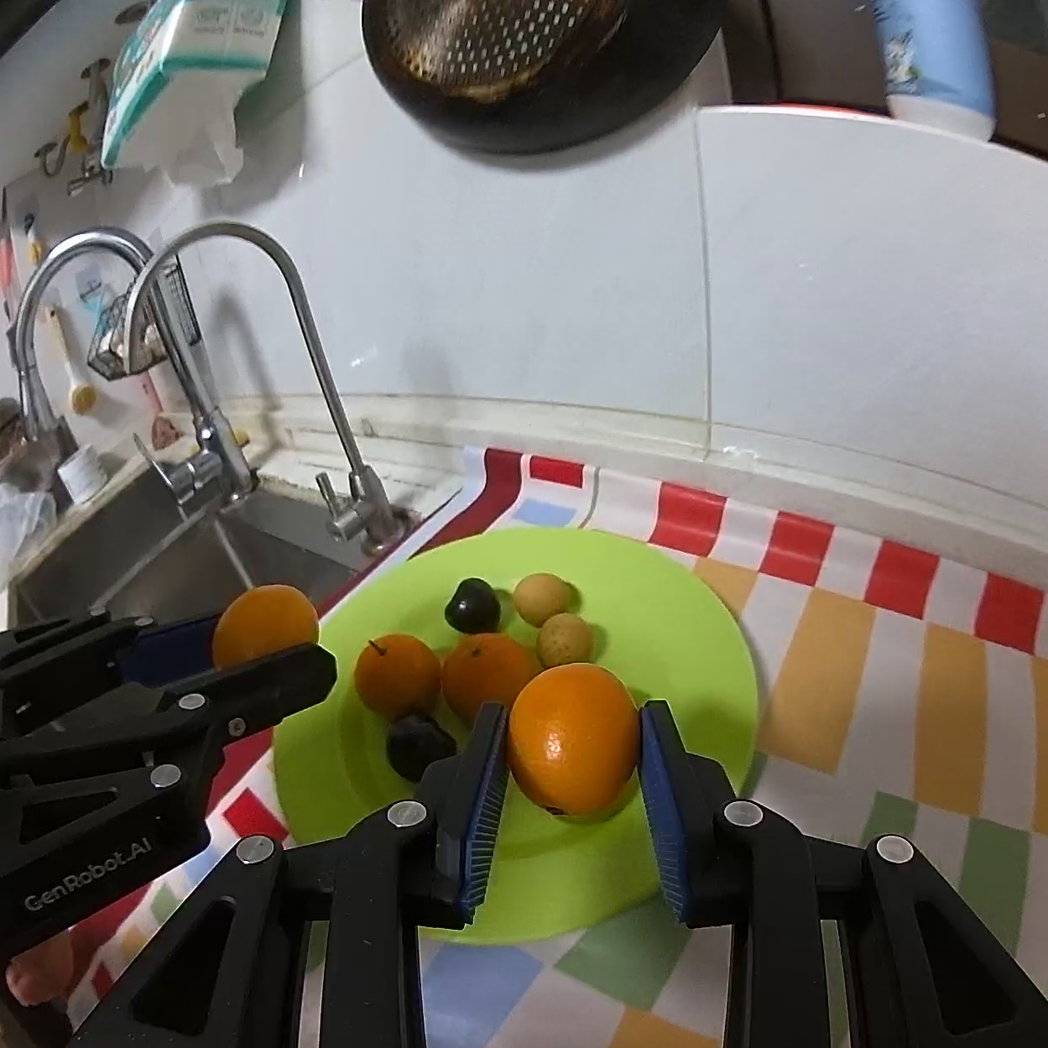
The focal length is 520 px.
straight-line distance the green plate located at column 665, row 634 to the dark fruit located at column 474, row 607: 4 in
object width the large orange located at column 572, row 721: 1 in
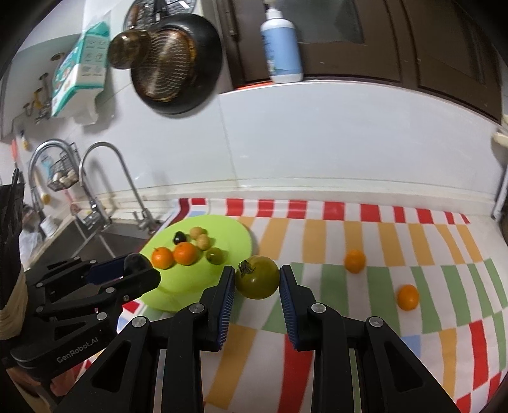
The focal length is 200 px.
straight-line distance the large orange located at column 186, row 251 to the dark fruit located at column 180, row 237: 2 in
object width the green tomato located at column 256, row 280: 1 in
